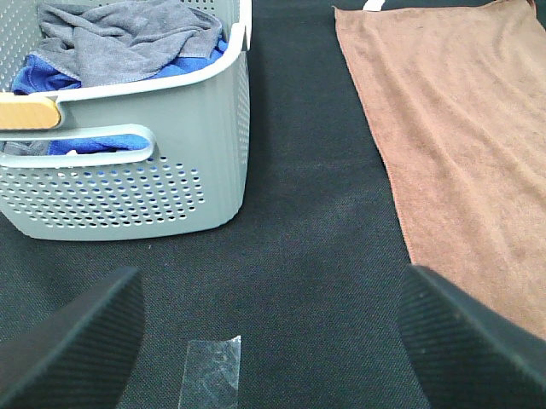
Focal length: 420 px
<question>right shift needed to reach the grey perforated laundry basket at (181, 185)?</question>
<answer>Nope</answer>
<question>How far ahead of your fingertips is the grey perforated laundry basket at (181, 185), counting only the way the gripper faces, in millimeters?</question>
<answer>Around 230 millimeters</answer>
